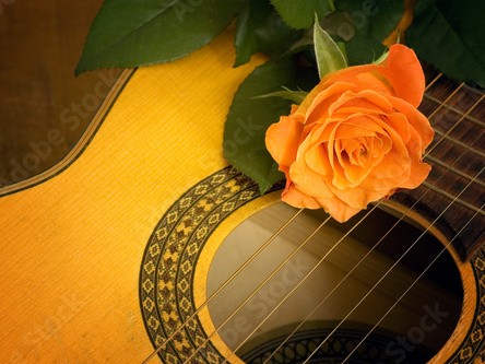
Is the orange rose bigger than the guitar soundhole, or the other way around? Tell me briefly. Answer: The guitar soundhole.
checking depth order, the green leaf at column 257, row 121 or the guitar soundhole nearer the camera? Tell me briefly. Answer: Going with the green leaf.
What's the z-distance of the orange rose from the camera? Tell me briefly. Answer: I'd say 24.0cm.
